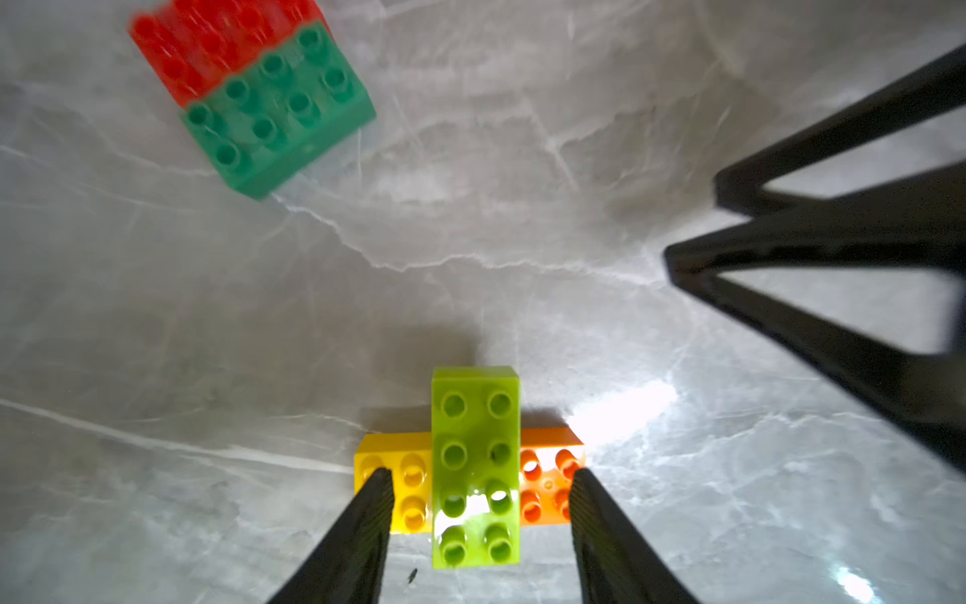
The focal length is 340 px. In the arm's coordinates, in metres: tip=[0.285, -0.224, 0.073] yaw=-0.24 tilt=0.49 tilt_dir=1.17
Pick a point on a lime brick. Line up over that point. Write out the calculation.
Lime brick: pixel (475, 454)
Spot straight below the gripper: (475, 453)
Gap right in the picture: about 0.000 m
Gap up in the picture: about 0.000 m
Picture right, in the arm's axes = (cos(yaw), sin(yaw)) = (cos(-0.24), sin(-0.24)) = (0.971, -0.238)
Picture up, in the arm's axes = (-sin(yaw), cos(yaw)) = (0.238, 0.971)
Move = gap right * picture right + gap up * picture up = 0.000 * (0.971, -0.238) + 0.000 * (0.238, 0.971) = (0.000, 0.000) m
Goal = tip + move = (0.285, -0.224) + (0.000, 0.000) = (0.285, -0.224) m
Length of the move = sqrt(0.000^2 + 0.000^2) = 0.000 m
Lined up to begin with (within 0.02 m)? 0.000 < 0.02, so yes
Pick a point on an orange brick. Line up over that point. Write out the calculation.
Orange brick: pixel (546, 486)
Spot straight below the gripper: (475, 453)
Gap right in the picture: about 0.031 m
Gap up in the picture: about -0.022 m
Picture right, in the arm's axes = (cos(yaw), sin(yaw)) = (cos(-0.24), sin(-0.24)) = (0.971, -0.238)
Picture up, in the arm's axes = (-sin(yaw), cos(yaw)) = (0.238, 0.971)
Move = gap right * picture right + gap up * picture up = 0.031 * (0.971, -0.238) + (-0.022) * (0.238, 0.971) = (0.025, -0.029) m
Goal = tip + move = (0.285, -0.224) + (0.025, -0.029) = (0.310, -0.253) m
Length of the move = sqrt(0.025^2 + (-0.029)^2) = 0.038 m
Lined up to begin with (within 0.02 m)? 0.038 >= 0.02, so no
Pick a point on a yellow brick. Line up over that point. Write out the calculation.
Yellow brick: pixel (413, 486)
Spot straight below the gripper: (475, 453)
Gap right in the picture: about -0.023 m
Gap up in the picture: about -0.018 m
Picture right, in the arm's axes = (cos(yaw), sin(yaw)) = (cos(-0.24), sin(-0.24)) = (0.971, -0.238)
Picture up, in the arm's axes = (-sin(yaw), cos(yaw)) = (0.238, 0.971)
Move = gap right * picture right + gap up * picture up = -0.023 * (0.971, -0.238) + (-0.018) * (0.238, 0.971) = (-0.027, -0.012) m
Goal = tip + move = (0.285, -0.224) + (-0.027, -0.012) = (0.258, -0.236) m
Length of the move = sqrt((-0.027)^2 + (-0.012)^2) = 0.030 m
Lined up to begin with (within 0.02 m)? 0.030 >= 0.02, so no
